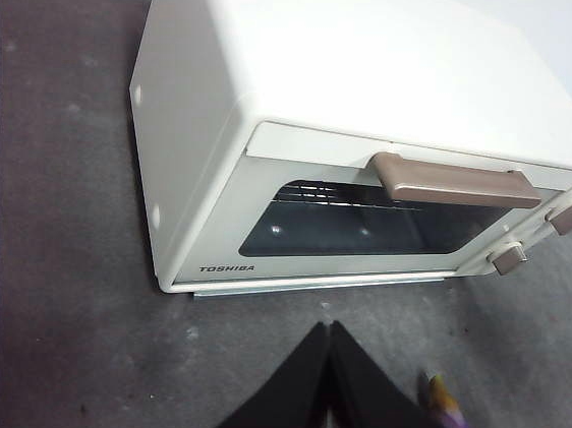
1. How far forward of the tool tip is the oven at (332, 102), along the tool axis? Give it in cm. Roughly is fine. Return JSON.
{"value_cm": 14}
2. As viewed from the wrist camera, by how much is the oven at (332, 102) above or below the gripper's line? Give it in cm. Roughly is fine. Return JSON. Count up as positive.
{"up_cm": 5}
